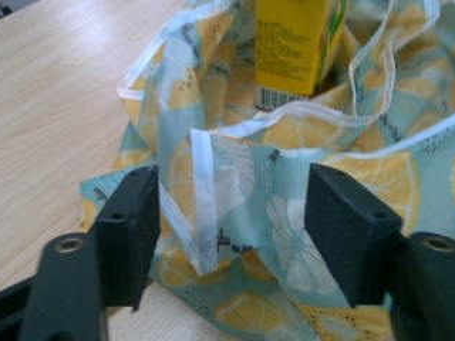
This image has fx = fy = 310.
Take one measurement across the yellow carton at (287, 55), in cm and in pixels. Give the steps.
True span ≈ 5.3 cm
Opposite edges: (255, 55), (334, 55)
Apparent span = 334 − 255 = 79 px
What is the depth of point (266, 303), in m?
0.142
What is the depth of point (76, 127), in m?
0.255
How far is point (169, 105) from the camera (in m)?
0.152
